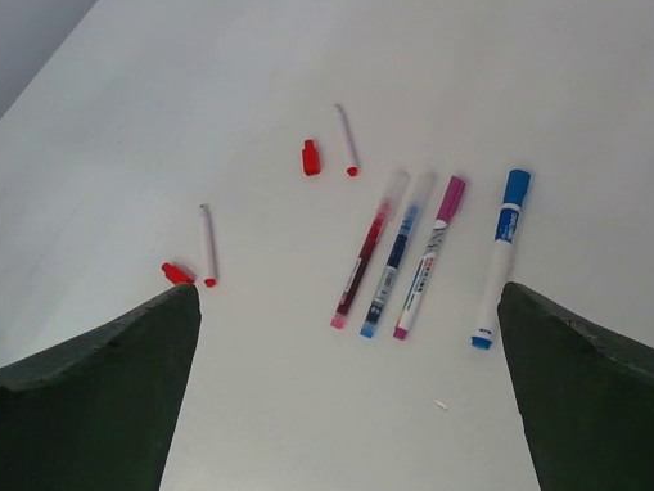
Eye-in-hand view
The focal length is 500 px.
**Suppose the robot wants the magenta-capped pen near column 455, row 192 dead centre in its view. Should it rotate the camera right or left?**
right

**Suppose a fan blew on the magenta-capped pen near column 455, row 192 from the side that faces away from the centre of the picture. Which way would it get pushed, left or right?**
left

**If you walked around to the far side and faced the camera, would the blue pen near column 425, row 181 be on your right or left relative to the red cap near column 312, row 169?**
left

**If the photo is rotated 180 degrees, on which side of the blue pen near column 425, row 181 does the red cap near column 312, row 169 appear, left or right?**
right

